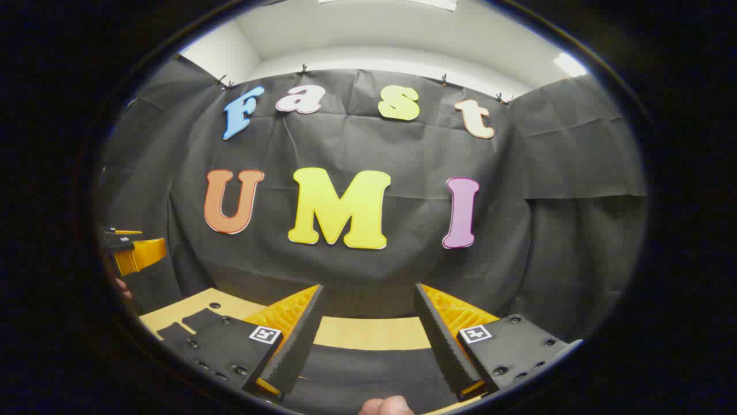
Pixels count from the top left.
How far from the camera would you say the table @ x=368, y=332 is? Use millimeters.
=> 506
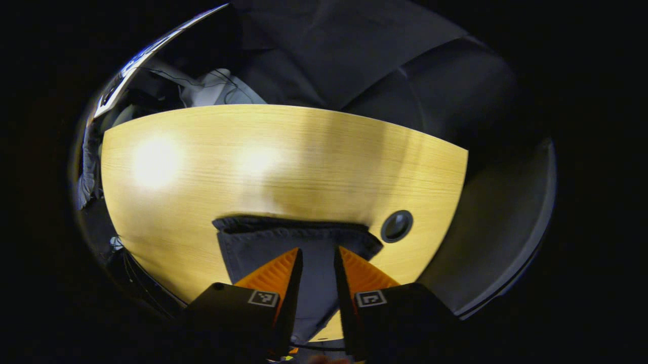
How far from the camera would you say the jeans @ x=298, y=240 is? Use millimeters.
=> 194
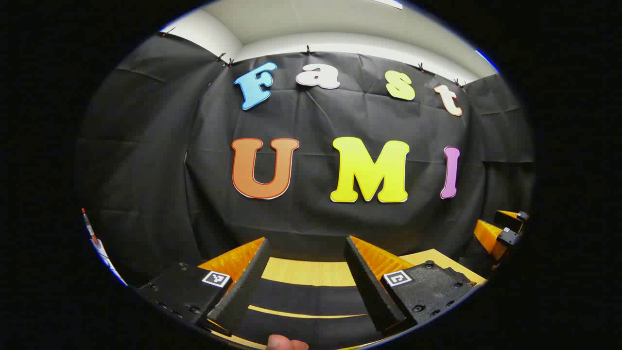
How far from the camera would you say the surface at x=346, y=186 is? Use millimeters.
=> 593
